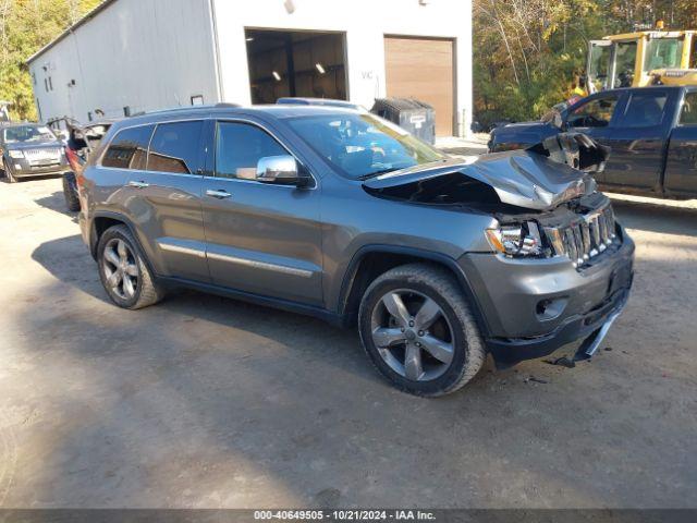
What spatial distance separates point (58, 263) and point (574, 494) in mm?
6831

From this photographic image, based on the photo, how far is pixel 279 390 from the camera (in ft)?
12.6

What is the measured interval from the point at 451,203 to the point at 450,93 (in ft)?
60.4

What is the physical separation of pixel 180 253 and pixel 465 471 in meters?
2.93

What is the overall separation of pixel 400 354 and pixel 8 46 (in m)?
52.4

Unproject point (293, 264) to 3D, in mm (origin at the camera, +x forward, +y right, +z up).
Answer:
(4070, -378, -19)

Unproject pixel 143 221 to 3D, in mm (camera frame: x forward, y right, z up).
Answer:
(5066, -1756, 340)

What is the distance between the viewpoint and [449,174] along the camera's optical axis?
3.44 m

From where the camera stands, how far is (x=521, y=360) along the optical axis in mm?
3320

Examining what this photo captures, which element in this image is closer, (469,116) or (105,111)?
(469,116)

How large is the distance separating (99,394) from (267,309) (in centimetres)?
171

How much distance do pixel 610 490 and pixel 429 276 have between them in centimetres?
141

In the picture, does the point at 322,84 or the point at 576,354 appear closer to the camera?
the point at 576,354

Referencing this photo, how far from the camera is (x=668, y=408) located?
3.39 meters

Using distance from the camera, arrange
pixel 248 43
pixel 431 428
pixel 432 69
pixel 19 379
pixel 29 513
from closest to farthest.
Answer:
1. pixel 29 513
2. pixel 431 428
3. pixel 19 379
4. pixel 432 69
5. pixel 248 43

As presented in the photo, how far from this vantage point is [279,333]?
4.75 m

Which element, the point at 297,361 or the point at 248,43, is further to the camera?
the point at 248,43

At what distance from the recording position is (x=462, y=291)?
339 cm

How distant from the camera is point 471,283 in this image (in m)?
3.28

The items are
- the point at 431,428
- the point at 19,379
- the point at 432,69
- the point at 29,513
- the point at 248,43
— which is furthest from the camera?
the point at 248,43

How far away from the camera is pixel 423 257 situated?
136 inches

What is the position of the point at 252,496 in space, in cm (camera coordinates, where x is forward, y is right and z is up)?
(282, -46, -112)

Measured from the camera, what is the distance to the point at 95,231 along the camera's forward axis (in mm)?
5691
